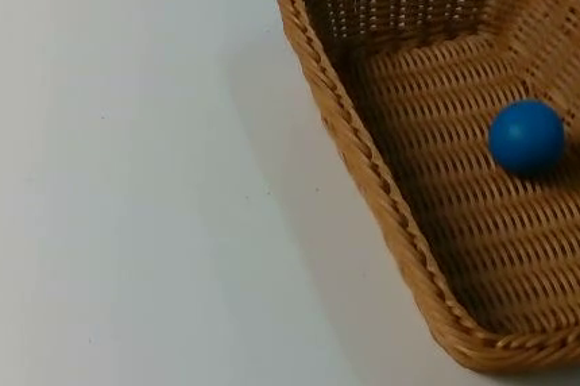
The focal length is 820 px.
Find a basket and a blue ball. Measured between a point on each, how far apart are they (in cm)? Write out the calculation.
Basket: pixel (544, 271), depth ≈ 47.3 cm
Blue ball: pixel (526, 132), depth ≈ 48.7 cm
Difference across the image ≈ 8.1 cm
Depth difference = 48.7 - 47.3 = 1.4 cm
Distance = sqrt(difference across the image^2 + depth difference^2) = sqrt(8.1^2 + 1.4^2) = 8.2 cm
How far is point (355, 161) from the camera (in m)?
0.454
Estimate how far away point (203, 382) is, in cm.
42.7
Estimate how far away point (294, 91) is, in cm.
56.1
